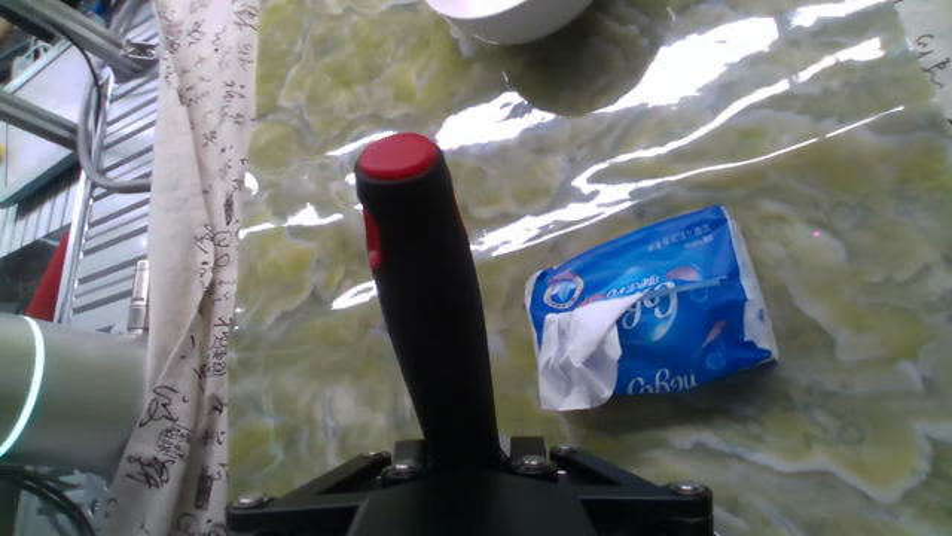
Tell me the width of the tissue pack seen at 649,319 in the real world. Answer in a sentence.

The width across the tissue pack seen at 649,319 works out to 0.141 m.

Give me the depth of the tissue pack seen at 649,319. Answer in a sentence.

By my estimate, the tissue pack seen at 649,319 is 0.411 m from the camera.

